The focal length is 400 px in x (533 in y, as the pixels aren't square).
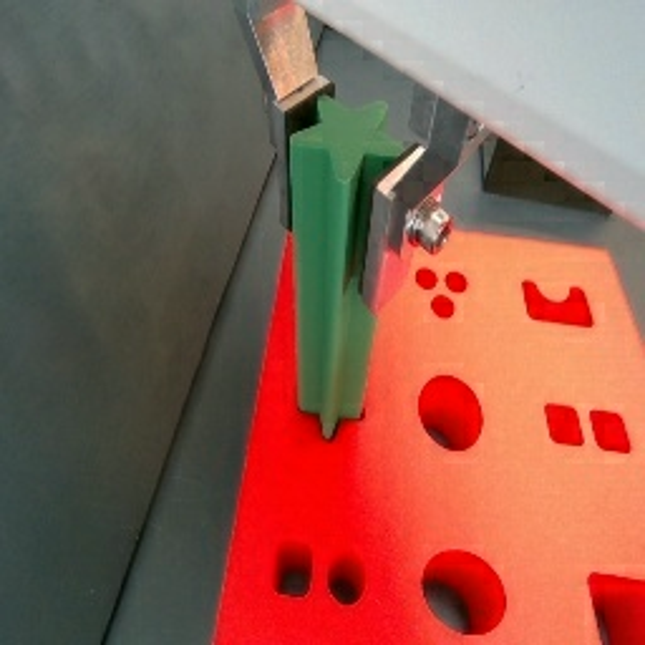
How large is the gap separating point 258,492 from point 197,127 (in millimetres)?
235

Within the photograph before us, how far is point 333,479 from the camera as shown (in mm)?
201

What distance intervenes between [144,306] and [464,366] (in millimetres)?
205

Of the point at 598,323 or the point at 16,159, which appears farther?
the point at 598,323

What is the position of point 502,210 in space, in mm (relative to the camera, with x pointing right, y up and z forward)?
(178, 82, 372)

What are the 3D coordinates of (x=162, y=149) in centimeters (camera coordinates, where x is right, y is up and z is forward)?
(-11.4, 9.9, 29.5)

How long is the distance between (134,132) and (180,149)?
3.6 cm

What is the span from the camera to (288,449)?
209mm

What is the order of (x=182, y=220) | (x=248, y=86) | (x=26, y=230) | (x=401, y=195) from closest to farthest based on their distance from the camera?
(x=401, y=195) → (x=26, y=230) → (x=182, y=220) → (x=248, y=86)

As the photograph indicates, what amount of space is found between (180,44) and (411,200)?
0.997 ft

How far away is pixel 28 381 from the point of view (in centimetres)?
20.4

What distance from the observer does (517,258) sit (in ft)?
0.893

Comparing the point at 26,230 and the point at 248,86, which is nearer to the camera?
the point at 26,230

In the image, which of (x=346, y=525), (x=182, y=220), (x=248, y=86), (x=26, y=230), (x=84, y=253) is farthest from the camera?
(x=248, y=86)

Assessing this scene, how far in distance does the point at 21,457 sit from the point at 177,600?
9.9cm

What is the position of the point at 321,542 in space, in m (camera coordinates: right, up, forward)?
(0.003, -0.078, 0.187)

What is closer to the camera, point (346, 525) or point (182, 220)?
point (346, 525)

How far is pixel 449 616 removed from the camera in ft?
0.689

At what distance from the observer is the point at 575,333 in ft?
0.798

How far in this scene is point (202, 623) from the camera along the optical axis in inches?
8.43

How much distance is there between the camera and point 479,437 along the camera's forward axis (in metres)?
0.212

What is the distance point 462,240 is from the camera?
0.917ft

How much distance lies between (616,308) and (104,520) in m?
0.327
